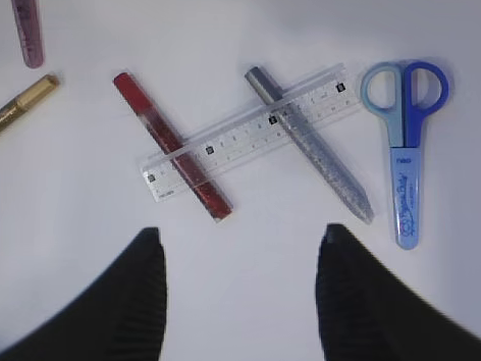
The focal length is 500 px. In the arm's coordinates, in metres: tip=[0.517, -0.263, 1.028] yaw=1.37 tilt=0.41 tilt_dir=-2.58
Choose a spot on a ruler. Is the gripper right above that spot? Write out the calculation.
Ruler: at (252, 131)
Going straight down, the gripper lands at: (328, 126)
Offset right in the image ≈ -0.051 m
Offset up in the image ≈ -0.002 m
Image right, in the arm's axes = (cos(yaw), sin(yaw)) = (cos(1.37), sin(1.37)) = (0.199, 0.980)
Image up, in the arm's axes = (-sin(yaw), cos(yaw)) = (-0.980, 0.199)
Move = offset right * image right + offset up * image up = -0.051 * (0.199, 0.980) + (-0.002) * (-0.980, 0.199) = (-0.008, -0.050) m
New position = tip + move = (0.517, -0.263) + (-0.008, -0.050) = (0.509, -0.313) m
Distance to move = sqrt((-0.008)^2 + (-0.050)^2) = 0.051 m
Lined up (within 0.02 m)? 0.051 >= 0.02, so no
